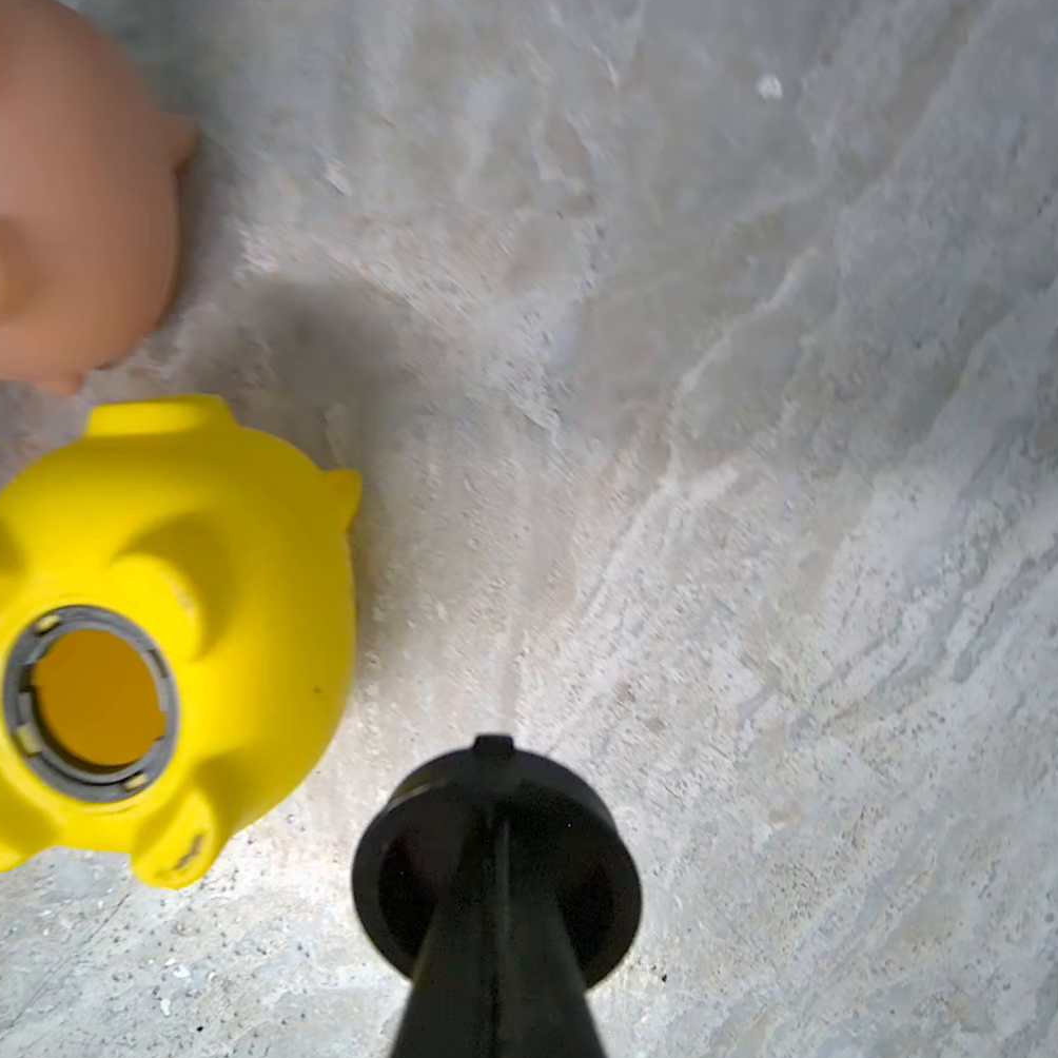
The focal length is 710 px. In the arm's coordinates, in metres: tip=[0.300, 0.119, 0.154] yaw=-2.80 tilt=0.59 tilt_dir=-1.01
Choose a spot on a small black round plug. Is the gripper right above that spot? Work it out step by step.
Small black round plug: pixel (393, 884)
Where the gripper would land: (547, 676)
Error right in the picture ≈ -0.012 m
Error up in the picture ≈ 0.000 m
Picture right, in the arm's axes = (cos(yaw), sin(yaw)) = (cos(-2.80), sin(-2.80)) = (-0.942, -0.335)
Picture up, in the arm's axes = (-sin(yaw), cos(yaw)) = (0.335, -0.942)
Move = error right × picture right + error up × picture up = -0.012 × (-0.942, -0.335) + 0.000 × (0.335, -0.942) = (0.011, 0.004) m
Goal = tip + move = (0.300, 0.119) + (0.011, 0.004) = (0.311, 0.123) m
Distance to move = √(0.011² + 0.004²) = 0.012 m
Lined up (within 0.02 m)? 0.012 < 0.02, so yes
